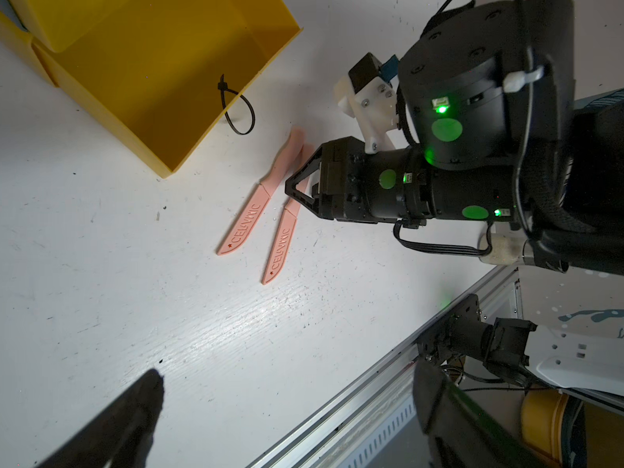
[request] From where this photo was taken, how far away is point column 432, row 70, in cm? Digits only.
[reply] 13.6
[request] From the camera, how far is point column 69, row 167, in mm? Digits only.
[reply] 202
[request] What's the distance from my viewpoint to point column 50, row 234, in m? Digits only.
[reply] 0.197
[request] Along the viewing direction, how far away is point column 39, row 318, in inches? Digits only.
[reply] 7.7
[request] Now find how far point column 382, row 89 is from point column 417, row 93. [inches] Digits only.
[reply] 4.2
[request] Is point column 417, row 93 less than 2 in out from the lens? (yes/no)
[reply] no
